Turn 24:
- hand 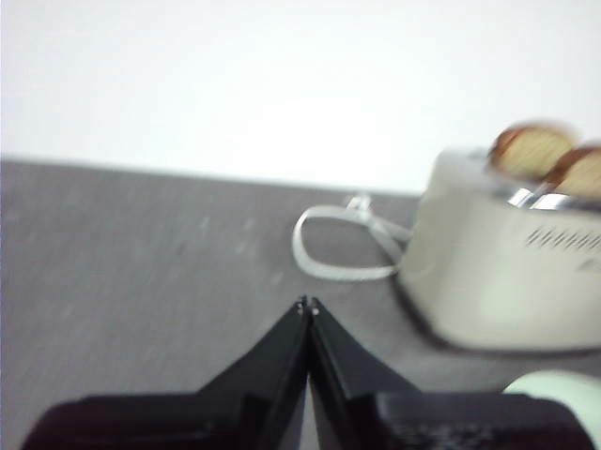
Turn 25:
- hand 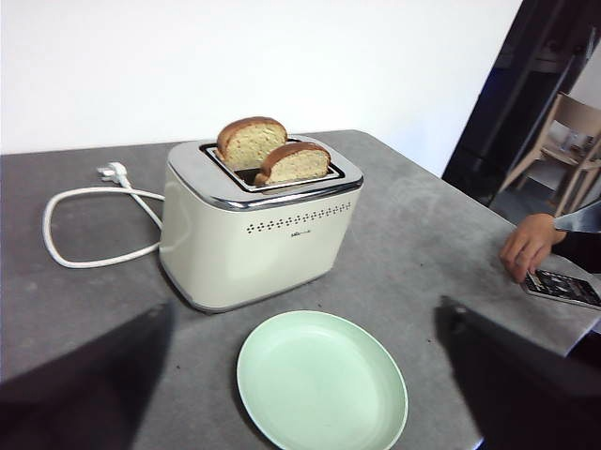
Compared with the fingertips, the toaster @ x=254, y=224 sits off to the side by 0.059 metres left.
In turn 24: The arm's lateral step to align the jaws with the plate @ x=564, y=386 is 0.243 metres right.
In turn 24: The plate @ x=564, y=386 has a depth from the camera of 0.403 metres.
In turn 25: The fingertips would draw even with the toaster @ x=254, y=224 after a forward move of 0.333 metres.
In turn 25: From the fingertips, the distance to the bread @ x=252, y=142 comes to 0.436 metres.
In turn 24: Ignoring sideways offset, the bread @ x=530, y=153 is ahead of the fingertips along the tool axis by 0.347 metres.
